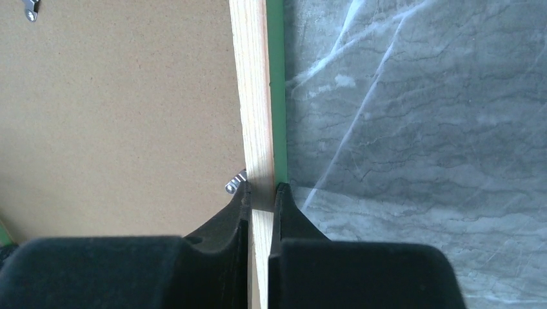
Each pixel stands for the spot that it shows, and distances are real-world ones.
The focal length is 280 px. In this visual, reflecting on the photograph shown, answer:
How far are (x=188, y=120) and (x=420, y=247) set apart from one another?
0.148 m

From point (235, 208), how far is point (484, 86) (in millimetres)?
106

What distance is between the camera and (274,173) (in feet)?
0.448

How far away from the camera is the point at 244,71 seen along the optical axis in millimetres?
120

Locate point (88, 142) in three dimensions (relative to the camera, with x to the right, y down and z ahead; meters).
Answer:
(-0.139, -0.008, 0.202)

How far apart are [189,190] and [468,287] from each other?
174 mm

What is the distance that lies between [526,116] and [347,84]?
0.226 feet

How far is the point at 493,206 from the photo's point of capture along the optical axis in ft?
0.413

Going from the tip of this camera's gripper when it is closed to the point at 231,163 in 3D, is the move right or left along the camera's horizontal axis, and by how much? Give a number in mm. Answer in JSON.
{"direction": "left", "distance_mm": 22}

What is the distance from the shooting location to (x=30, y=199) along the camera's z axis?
0.272m

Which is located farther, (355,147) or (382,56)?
(355,147)

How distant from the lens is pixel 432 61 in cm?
10.9

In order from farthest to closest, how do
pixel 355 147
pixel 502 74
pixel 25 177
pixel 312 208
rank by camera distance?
pixel 25 177
pixel 312 208
pixel 355 147
pixel 502 74

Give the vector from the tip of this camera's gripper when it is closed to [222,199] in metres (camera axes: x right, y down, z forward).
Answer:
(-0.030, 0.011, 0.031)

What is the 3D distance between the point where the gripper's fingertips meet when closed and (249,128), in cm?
3.7

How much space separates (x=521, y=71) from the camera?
0.330 ft

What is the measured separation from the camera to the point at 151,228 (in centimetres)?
22.4

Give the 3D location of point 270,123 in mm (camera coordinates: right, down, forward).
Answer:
(-4, -13, 126)

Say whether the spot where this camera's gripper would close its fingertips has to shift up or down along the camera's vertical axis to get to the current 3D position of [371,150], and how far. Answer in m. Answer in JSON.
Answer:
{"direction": "up", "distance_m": 0.020}

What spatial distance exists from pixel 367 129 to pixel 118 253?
0.381 feet

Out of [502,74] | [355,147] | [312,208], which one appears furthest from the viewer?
[312,208]

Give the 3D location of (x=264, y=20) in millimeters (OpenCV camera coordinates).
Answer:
(-5, -52, 110)

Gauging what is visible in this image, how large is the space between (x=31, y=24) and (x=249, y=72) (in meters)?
0.154

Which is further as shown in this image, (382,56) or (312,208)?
(312,208)

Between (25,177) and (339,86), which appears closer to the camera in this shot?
(339,86)

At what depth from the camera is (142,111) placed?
17.0 centimetres

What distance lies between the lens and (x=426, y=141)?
123 millimetres
